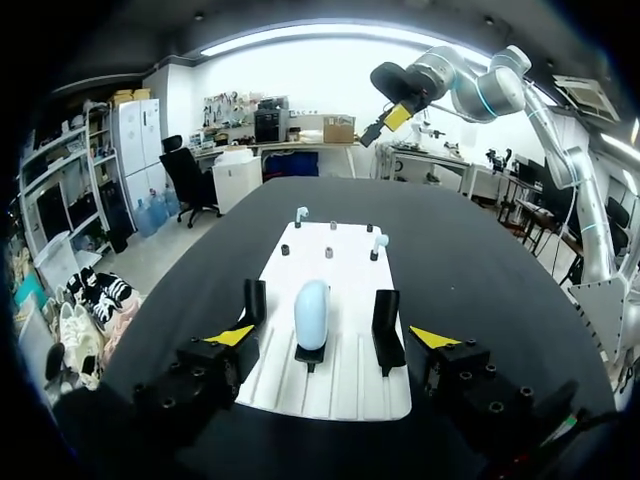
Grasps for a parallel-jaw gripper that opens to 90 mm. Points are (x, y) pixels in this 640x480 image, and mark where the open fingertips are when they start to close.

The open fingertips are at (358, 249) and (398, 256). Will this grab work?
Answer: Yes

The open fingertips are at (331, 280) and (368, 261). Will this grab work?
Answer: No

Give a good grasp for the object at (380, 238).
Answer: [[362, 261], [390, 246]]

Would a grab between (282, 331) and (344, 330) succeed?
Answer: Yes

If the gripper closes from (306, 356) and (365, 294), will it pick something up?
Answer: No

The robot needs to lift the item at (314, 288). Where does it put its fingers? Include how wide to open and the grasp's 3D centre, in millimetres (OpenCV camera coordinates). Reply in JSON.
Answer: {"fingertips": [[284, 326], [342, 330]], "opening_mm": 47, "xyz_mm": [-18, 61, 159]}

